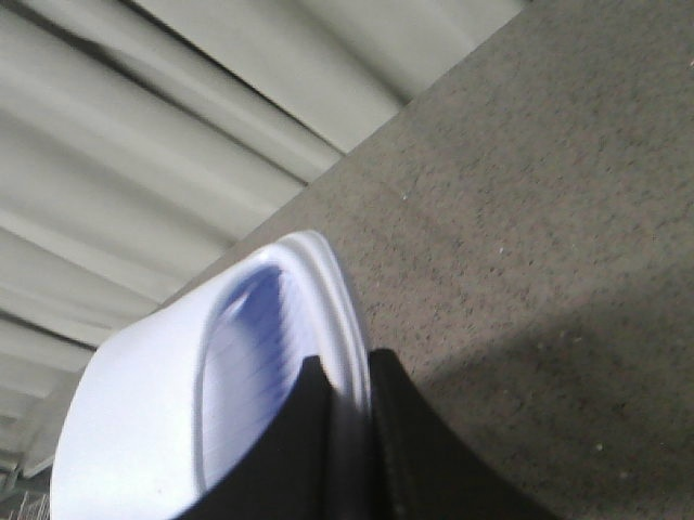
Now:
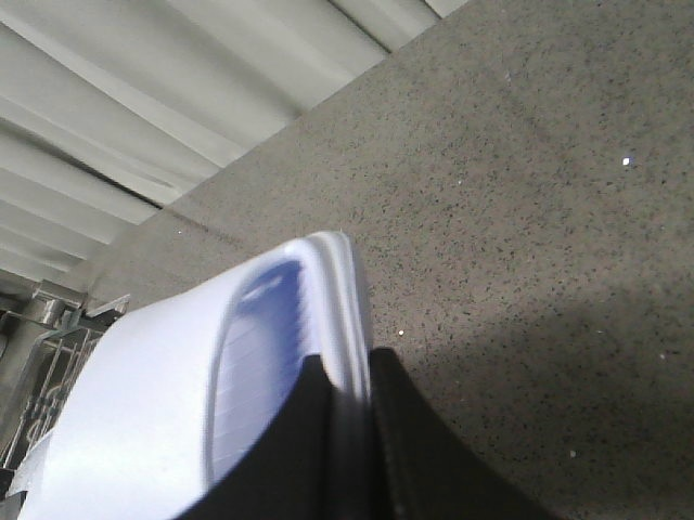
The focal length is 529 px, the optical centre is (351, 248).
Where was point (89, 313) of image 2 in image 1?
[26, 473]
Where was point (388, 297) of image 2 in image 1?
hidden
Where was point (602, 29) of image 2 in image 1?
[467, 154]
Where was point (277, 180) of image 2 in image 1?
hidden
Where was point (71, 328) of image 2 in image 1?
[6, 494]
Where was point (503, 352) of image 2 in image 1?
hidden
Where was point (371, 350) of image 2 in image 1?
on the gripper
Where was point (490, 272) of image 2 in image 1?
[409, 362]
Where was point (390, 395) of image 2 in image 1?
on the gripper
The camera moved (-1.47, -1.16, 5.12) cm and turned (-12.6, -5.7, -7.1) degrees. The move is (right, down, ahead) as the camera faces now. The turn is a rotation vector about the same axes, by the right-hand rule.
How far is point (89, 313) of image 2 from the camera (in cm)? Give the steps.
Match in image 1: (26, 473)
Lens distortion: small
With the camera's turn undone = (26, 473) rotated by (12.6, 5.7, 7.1) degrees = (94, 304)
Parallax in y = 304 − 313 = -9 px, too small to triangulate
Estimated depth ≈ 109.4 cm
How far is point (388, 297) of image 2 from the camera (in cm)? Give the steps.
Match in image 1: hidden, so can't triangulate
Estimated depth ≈ 43.2 cm
